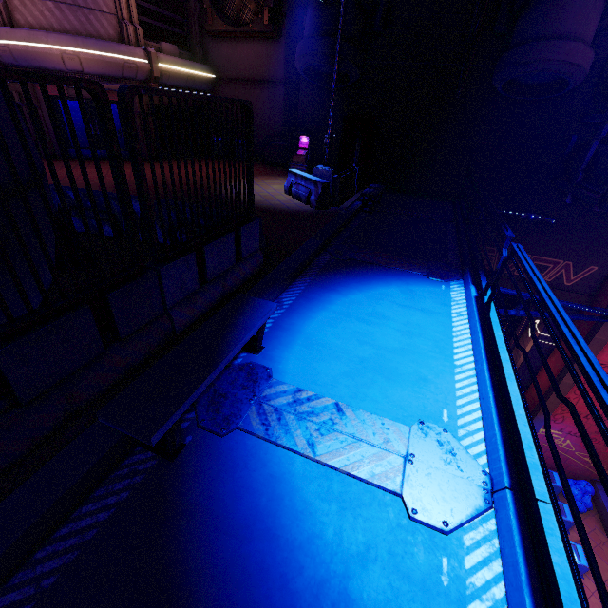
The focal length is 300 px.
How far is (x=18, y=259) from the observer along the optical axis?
365cm

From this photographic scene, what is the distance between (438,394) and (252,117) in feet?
16.0

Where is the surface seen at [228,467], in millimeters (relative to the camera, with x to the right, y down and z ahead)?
(-700, 1519, 2818)

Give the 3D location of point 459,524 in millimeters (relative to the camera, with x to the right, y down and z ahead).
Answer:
(1294, 1841, 2533)

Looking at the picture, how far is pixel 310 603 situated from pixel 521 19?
592 inches

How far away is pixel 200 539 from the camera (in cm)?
234

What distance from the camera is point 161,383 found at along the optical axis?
2.77 m

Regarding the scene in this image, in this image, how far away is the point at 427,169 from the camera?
546 inches

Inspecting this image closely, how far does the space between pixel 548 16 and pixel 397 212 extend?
6723 mm

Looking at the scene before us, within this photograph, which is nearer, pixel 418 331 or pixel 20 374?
pixel 20 374

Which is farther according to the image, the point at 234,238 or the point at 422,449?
the point at 234,238

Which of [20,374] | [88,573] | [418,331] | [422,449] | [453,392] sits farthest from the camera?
[418,331]

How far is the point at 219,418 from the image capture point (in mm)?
3223

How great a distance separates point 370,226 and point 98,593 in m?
9.31

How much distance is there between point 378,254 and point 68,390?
6.50 m

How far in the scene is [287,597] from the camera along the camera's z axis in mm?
2098

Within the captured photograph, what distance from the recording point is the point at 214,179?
4.37 metres

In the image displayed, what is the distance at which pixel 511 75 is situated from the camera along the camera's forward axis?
9.78 meters

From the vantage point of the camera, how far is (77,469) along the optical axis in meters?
2.56

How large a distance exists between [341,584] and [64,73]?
18457 millimetres

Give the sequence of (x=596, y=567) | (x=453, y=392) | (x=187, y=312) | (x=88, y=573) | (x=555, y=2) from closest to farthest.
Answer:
(x=596, y=567) → (x=88, y=573) → (x=453, y=392) → (x=187, y=312) → (x=555, y=2)

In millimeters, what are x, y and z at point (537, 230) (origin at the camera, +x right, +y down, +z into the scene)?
(10207, -3222, 13305)
